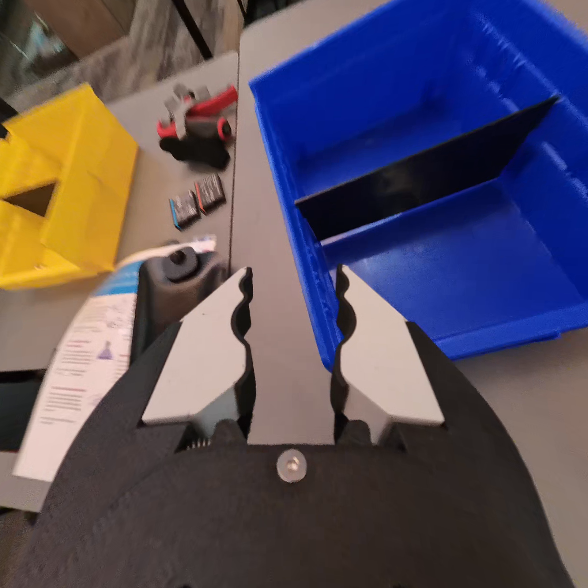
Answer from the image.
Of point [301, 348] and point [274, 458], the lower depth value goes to point [274, 458].
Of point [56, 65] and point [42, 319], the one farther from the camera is point [56, 65].
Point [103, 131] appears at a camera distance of 16 inches.
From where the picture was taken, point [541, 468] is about 7 inches away.
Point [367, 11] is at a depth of 15 inches.
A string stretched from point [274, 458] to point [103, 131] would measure 22 inches.
